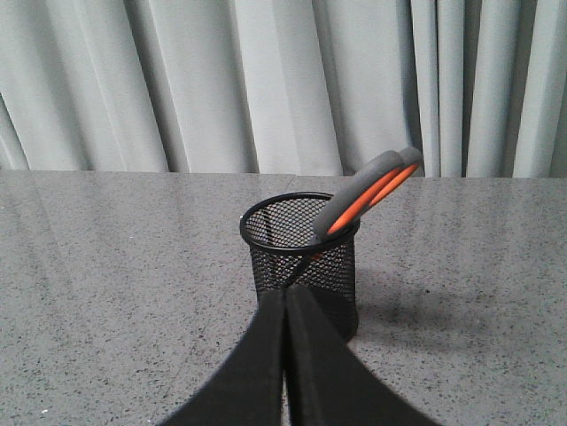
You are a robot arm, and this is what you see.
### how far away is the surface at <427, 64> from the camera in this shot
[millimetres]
About 539 mm from the camera.

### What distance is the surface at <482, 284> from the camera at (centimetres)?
Around 38.4 cm.

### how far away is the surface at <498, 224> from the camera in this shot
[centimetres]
The surface at <498, 224> sits about 47.1 cm away.

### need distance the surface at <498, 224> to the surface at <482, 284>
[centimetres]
Straight line: 11.4 cm.

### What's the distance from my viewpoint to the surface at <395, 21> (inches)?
That's 21.8 in.

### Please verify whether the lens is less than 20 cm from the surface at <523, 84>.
No

